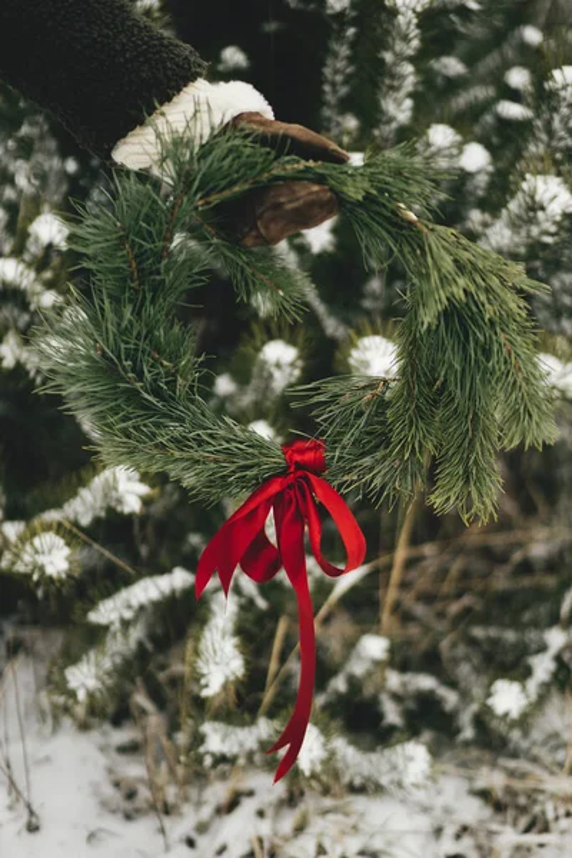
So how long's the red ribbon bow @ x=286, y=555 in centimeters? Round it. approx. 25 cm
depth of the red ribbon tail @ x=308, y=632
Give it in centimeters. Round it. approx. 74 cm
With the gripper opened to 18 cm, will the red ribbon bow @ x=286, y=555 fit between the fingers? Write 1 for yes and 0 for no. 1
